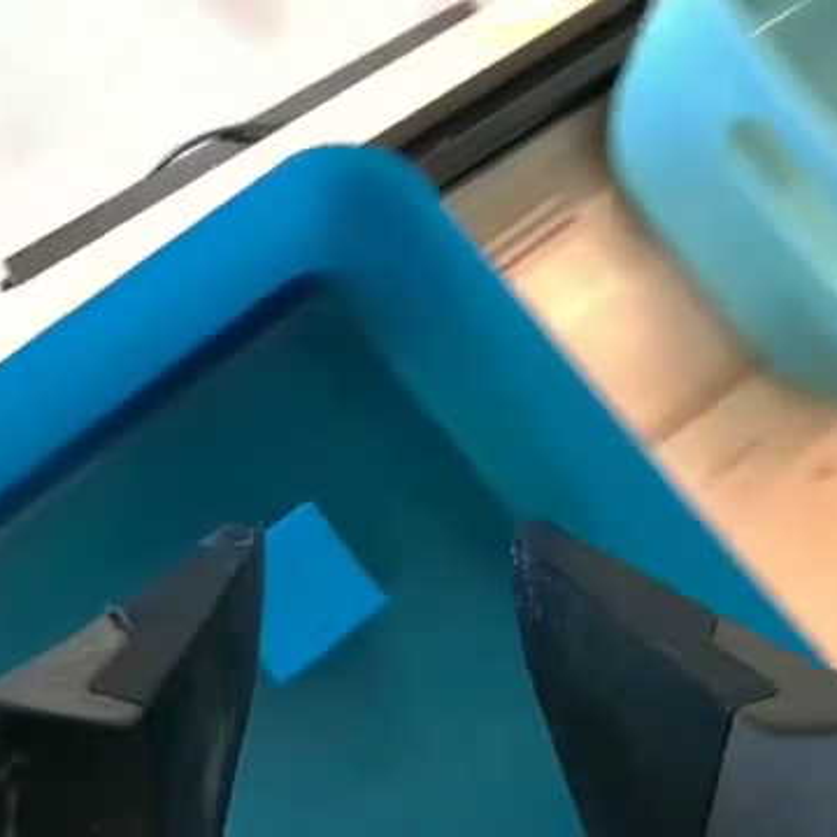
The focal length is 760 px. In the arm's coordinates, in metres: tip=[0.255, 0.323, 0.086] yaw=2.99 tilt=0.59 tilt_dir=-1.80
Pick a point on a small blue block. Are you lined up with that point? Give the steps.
Small blue block: pixel (317, 596)
Where the gripper would land: (365, 575)
Offset right in the image ≈ -0.011 m
Offset up in the image ≈ -0.005 m
Image right, in the arm's axes = (cos(yaw), sin(yaw)) = (cos(2.99), sin(2.99)) = (-0.989, 0.151)
Image up, in the arm's axes = (-sin(yaw), cos(yaw)) = (-0.151, -0.989)
Move = offset right * image right + offset up * image up = -0.011 * (-0.989, 0.151) + (-0.005) * (-0.151, -0.989) = (0.012, 0.003) m
Target = tip + move = (0.255, 0.323) + (0.012, 0.003) = (0.267, 0.326) m
Length of the move = sqrt(0.012^2 + 0.003^2) = 0.012 m
Lined up (within 0.02 m)? 0.012 < 0.02, so yes
